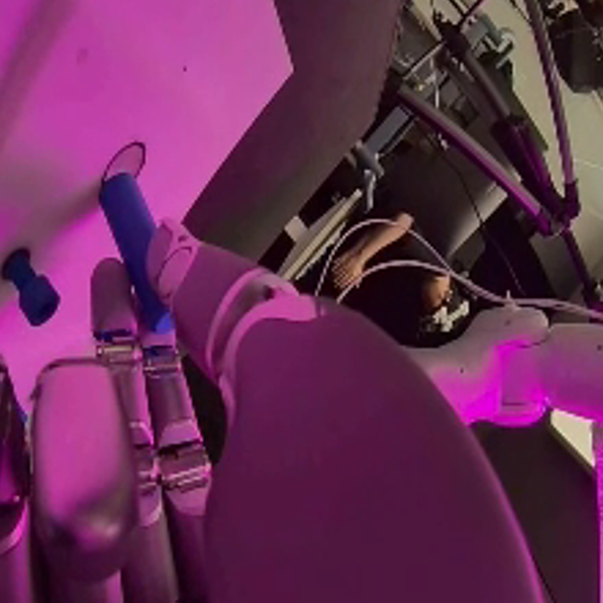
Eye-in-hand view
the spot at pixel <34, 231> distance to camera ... 10.7 cm.
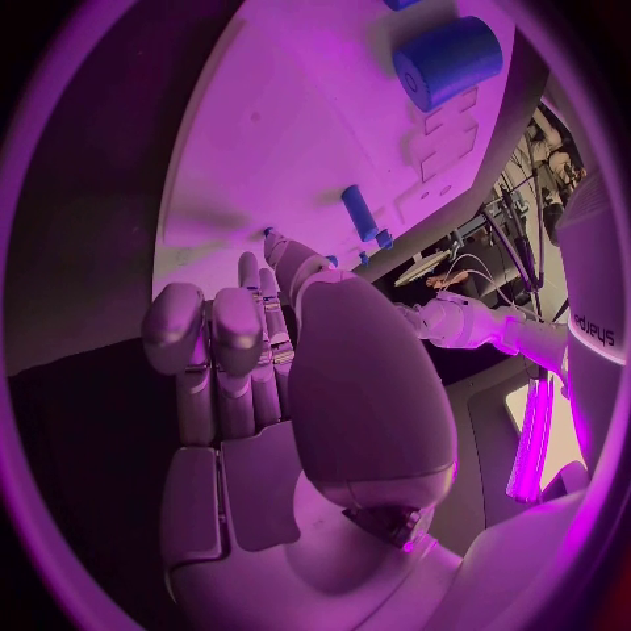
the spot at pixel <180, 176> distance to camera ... 6.8 cm.
